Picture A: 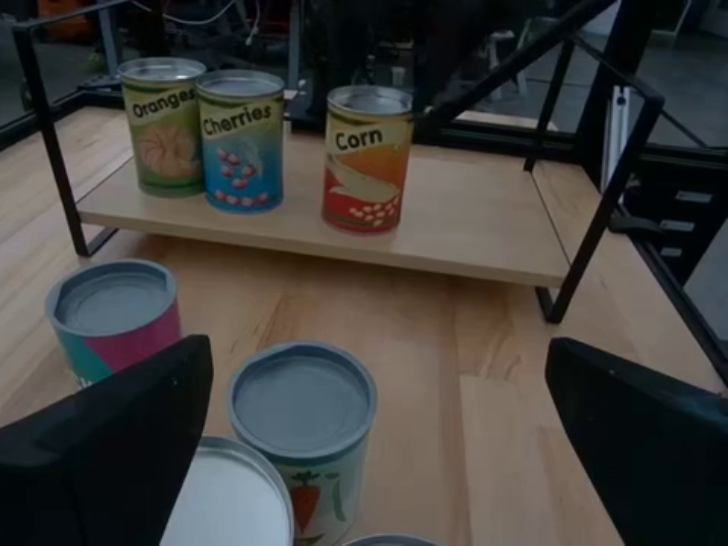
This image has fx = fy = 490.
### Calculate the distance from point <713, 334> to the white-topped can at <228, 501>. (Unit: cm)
41.2

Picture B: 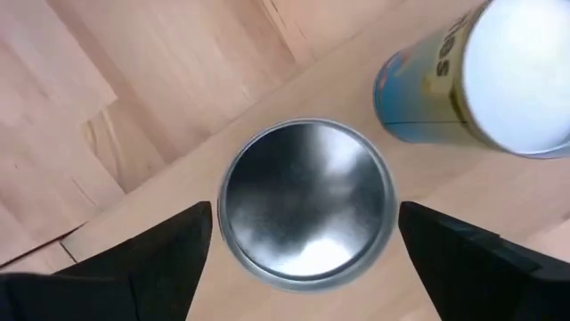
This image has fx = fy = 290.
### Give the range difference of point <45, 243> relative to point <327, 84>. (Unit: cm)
5.5

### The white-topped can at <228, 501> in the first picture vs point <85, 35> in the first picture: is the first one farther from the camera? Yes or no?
No

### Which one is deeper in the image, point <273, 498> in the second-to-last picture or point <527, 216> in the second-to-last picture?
point <527, 216> in the second-to-last picture

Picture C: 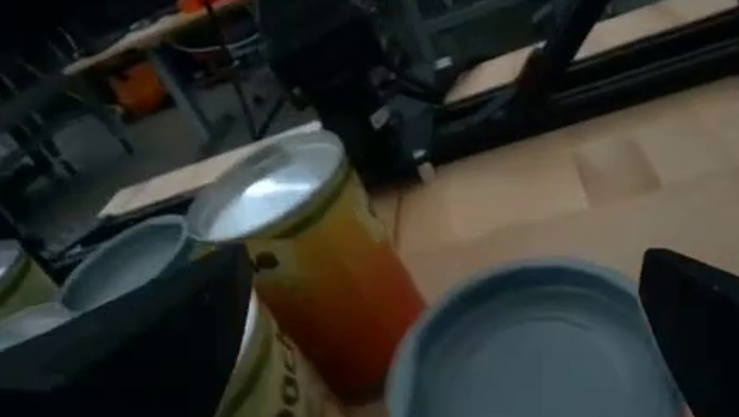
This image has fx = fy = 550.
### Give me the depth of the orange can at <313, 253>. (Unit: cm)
19.8

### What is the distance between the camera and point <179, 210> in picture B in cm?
20.5

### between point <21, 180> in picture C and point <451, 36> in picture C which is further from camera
point <21, 180> in picture C

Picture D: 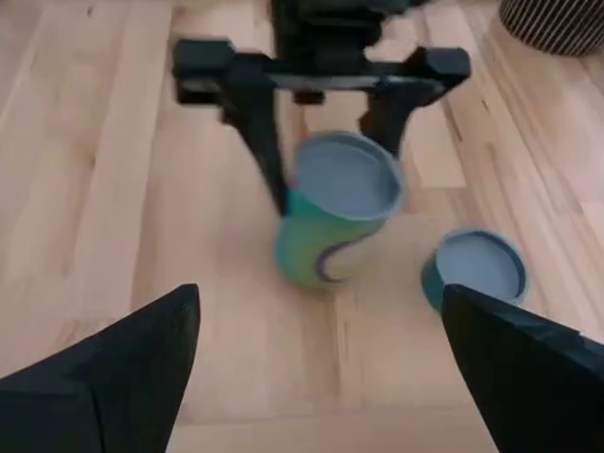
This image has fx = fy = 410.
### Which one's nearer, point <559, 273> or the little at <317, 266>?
little at <317, 266>

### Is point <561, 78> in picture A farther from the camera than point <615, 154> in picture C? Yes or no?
Yes

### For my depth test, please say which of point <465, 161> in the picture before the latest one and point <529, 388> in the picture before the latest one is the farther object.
point <465, 161> in the picture before the latest one

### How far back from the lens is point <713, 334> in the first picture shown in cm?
40.5

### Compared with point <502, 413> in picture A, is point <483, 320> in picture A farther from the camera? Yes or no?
Yes

